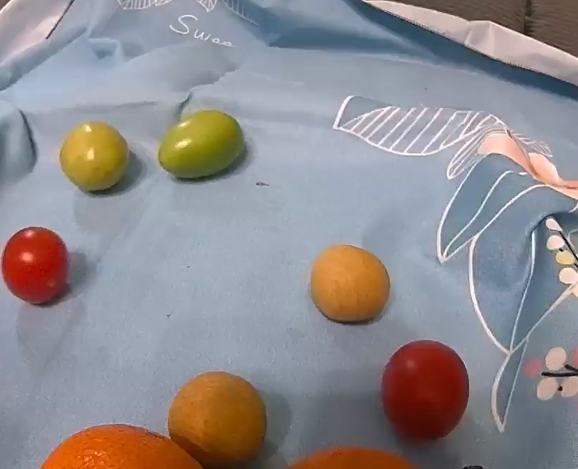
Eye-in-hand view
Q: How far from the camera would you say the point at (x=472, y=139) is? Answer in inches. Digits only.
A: 9.0
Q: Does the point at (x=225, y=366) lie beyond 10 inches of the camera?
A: nope
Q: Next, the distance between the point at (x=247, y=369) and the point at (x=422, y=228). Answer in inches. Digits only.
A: 4.2
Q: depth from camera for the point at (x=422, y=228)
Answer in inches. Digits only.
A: 7.6
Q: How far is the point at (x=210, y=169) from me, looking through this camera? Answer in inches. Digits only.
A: 8.1
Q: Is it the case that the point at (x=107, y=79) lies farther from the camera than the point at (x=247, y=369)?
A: yep
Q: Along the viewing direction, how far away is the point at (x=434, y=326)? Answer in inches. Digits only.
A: 5.9
